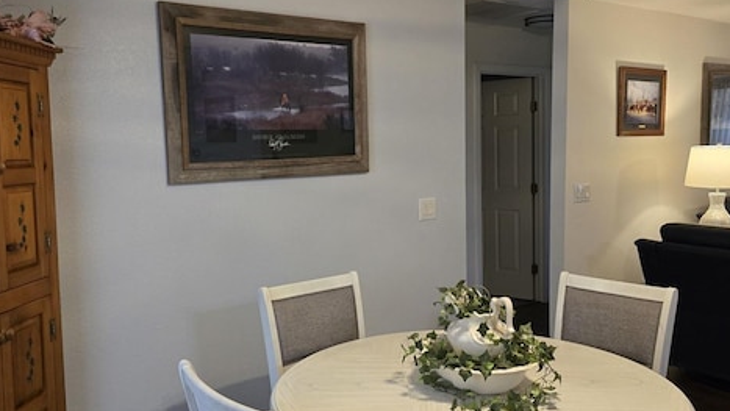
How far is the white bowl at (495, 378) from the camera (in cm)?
167.8
